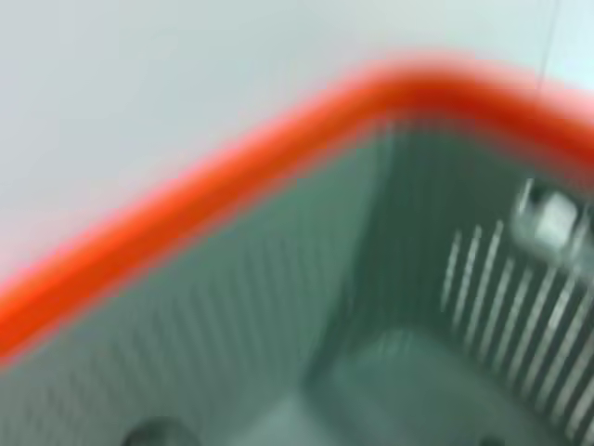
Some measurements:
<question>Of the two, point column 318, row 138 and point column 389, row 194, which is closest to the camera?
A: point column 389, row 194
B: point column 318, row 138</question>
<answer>B</answer>
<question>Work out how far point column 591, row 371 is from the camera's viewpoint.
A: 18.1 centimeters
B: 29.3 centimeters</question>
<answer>B</answer>
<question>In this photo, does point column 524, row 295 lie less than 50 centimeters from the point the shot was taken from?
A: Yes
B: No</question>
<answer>A</answer>
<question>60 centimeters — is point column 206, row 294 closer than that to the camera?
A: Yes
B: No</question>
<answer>A</answer>
